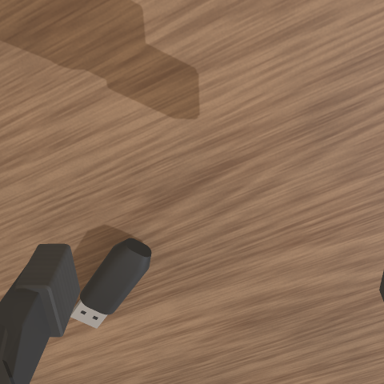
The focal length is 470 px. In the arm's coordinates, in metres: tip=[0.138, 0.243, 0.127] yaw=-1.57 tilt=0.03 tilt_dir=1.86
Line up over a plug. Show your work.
Plug: at (112, 281)
Going straight down, the gripper lands at: (235, 174)
Gap right in the picture: about -0.046 m
Gap up in the picture: about -0.041 m
Picture right, in the arm's axes = (cos(yaw), sin(yaw)) = (cos(-1.57), sin(-1.57)) = (0.001, -1.000)
Picture up, in the arm's axes = (-sin(yaw), cos(yaw)) = (1.000, 0.001)
Move = gap right * picture right + gap up * picture up = -0.046 * (0.001, -1.000) + (-0.041) * (1.000, 0.001) = (-0.041, 0.046) m
New position = tip + move = (0.138, 0.243) + (-0.041, 0.046) = (0.097, 0.289) m
Distance to move = sqrt((-0.041)^2 + 0.046^2) = 0.062 m
Lined up before moving (within 0.02 m)? 0.062 >= 0.02, so no
